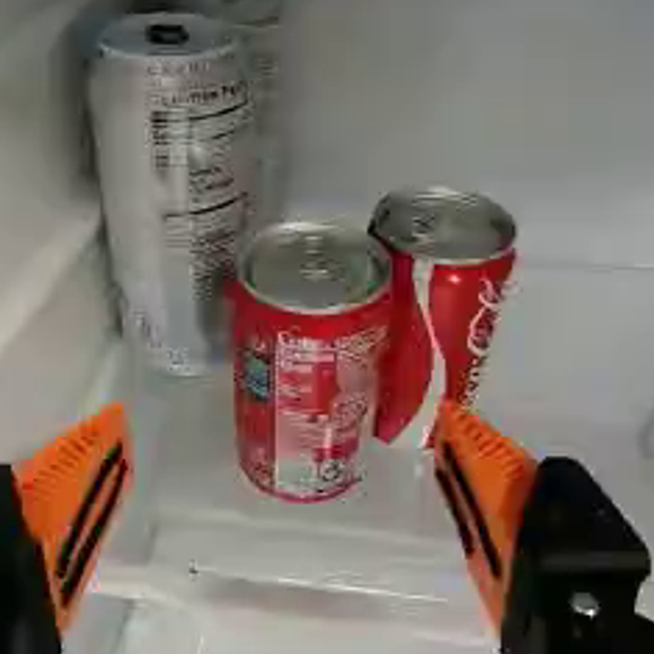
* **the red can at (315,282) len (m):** 0.109
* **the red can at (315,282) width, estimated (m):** 0.053
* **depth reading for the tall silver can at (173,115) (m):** 0.251
